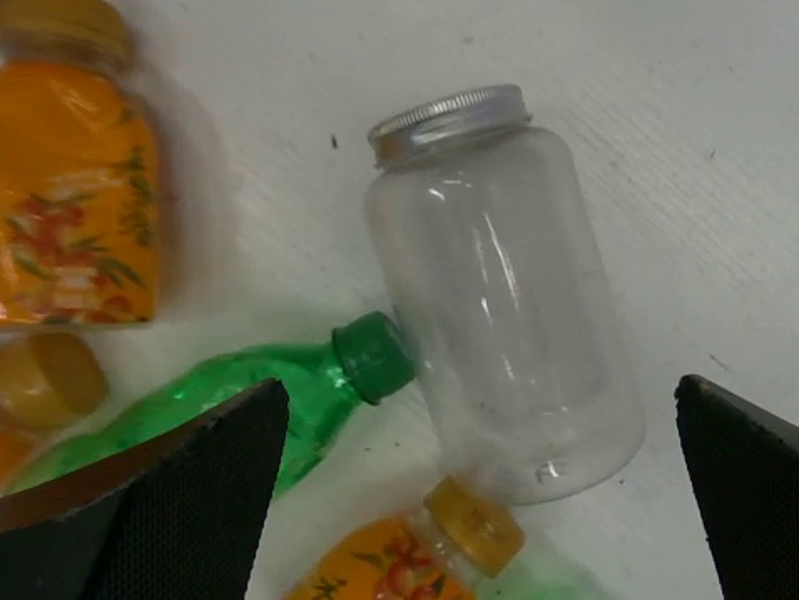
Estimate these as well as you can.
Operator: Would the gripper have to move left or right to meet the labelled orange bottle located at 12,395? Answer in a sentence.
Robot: I'd say left.
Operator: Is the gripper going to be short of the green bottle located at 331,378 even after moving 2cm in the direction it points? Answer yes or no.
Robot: yes
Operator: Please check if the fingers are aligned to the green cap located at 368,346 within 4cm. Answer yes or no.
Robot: no
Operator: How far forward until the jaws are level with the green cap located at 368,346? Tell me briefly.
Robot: About 5.2cm, forward only.
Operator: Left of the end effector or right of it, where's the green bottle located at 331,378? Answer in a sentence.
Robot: That's left.
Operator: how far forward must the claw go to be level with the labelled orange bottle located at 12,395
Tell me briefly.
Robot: Approximately 4.2cm.
